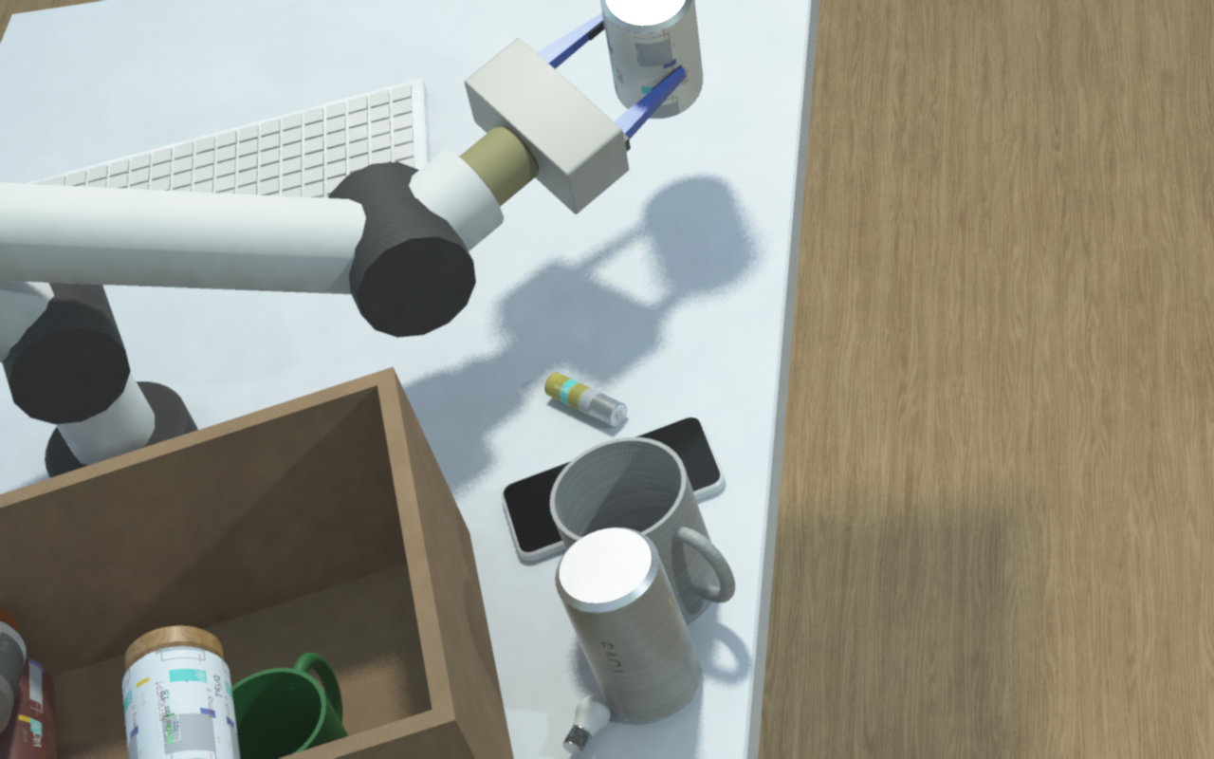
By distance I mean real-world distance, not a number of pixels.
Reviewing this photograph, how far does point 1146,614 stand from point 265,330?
1.161m

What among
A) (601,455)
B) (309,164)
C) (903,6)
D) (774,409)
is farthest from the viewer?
(903,6)

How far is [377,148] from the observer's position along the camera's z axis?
2121 mm

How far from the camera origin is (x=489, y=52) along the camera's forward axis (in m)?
2.198

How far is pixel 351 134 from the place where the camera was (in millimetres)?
2143

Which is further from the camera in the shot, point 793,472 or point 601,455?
point 793,472

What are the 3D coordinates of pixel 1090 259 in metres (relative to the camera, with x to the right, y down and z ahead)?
(0.581, -0.144, 3.164)

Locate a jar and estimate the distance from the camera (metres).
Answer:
(178, 696), 1.559 metres

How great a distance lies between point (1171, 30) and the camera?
340.7 centimetres

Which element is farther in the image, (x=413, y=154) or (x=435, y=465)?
(x=413, y=154)

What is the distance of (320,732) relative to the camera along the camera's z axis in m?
1.597

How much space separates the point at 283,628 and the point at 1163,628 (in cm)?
125.7

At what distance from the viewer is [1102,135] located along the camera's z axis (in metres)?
3.307

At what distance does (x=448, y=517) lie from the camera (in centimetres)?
174.0

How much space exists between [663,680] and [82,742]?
16.49 inches

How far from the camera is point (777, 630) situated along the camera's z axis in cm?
290.1

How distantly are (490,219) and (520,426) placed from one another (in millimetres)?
156

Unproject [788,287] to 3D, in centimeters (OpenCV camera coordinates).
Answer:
(13.3, -6.7, 192.2)
